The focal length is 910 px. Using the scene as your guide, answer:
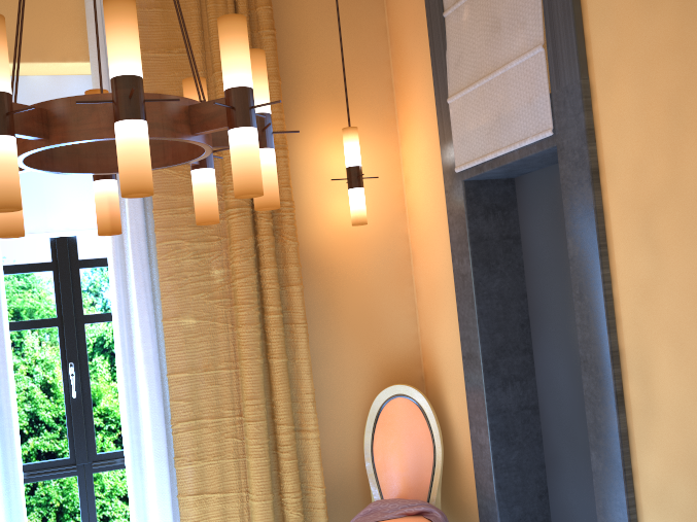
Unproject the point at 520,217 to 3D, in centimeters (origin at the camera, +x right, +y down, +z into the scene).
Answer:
(86, -22, 458)

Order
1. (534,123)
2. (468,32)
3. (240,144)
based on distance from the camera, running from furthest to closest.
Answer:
(468,32) → (534,123) → (240,144)

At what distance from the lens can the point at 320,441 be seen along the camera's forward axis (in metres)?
5.01

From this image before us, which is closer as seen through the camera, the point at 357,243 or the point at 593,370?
the point at 593,370

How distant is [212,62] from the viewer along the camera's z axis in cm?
480

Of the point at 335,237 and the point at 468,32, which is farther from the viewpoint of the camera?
the point at 335,237

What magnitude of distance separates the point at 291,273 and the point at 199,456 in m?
1.06

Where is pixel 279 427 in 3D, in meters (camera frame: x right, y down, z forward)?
(-0.36, 0.87, 4.73)

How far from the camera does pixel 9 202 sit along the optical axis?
243 centimetres

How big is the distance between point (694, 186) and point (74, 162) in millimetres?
2078

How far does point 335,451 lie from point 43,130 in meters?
2.92

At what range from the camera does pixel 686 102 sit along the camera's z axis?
119 inches

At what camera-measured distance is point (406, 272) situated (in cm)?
525

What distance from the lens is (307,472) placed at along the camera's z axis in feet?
15.7

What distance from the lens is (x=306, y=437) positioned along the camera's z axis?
4801 mm

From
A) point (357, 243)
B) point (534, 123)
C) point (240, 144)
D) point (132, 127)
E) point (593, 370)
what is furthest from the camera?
point (357, 243)

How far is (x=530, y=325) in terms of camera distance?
4567 mm

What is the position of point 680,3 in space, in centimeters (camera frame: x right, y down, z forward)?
(109, -84, 303)

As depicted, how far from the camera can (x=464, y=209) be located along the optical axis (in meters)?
4.51

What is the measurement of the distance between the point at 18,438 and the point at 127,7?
2.73 m

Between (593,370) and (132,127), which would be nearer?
(132,127)

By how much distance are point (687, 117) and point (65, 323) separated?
3285 millimetres

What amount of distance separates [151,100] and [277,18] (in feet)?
9.20
